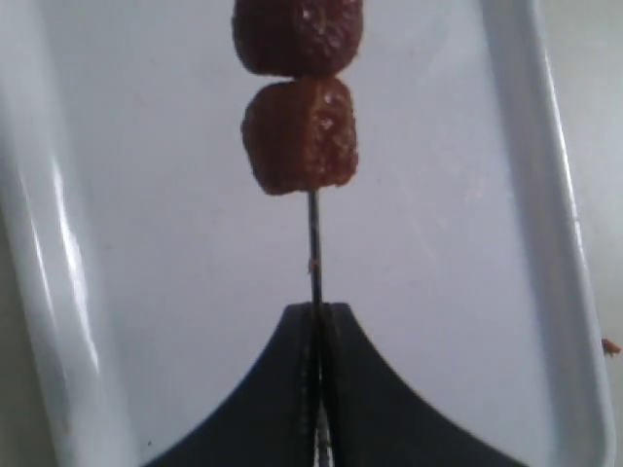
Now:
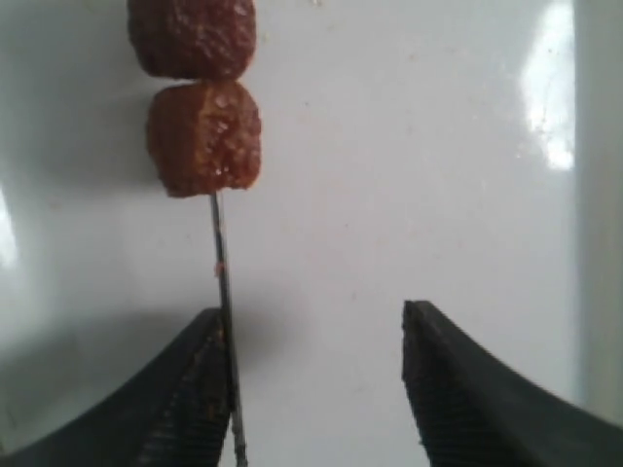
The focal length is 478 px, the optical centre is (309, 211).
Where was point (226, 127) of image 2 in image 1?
moved
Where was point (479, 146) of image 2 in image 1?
[435, 193]
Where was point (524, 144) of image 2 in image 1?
[470, 191]
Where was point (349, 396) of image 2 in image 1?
hidden
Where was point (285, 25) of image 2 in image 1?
hidden
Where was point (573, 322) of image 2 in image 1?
[536, 340]
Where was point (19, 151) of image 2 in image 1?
[93, 203]
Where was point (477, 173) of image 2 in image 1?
[436, 214]
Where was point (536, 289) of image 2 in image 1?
[499, 310]
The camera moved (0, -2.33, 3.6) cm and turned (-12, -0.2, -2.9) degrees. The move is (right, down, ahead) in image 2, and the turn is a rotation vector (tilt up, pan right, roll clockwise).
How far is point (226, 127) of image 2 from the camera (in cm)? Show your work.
In image 1: it moved, so can't triangulate
Depth by eye ≈ 9.4 cm
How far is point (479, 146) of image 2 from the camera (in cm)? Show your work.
In image 1: (435, 193)
Lens distortion: small
Without the rotation = (435, 193) rotated by (12, 0.2, 2.9) degrees = (444, 97)
Shift in y = 97 - 146 = -49 px
Pixels from centre = 97 - 211 = -114 px
Depth = (focal length · move down - pixels from centre · move ahead) / shift = (478 · (-2.33) - (-114) · 3.6) / (-49) = (-1113.74 - (-410.4)) / (-49) = -703.34 / (-49) = 14.4 cm
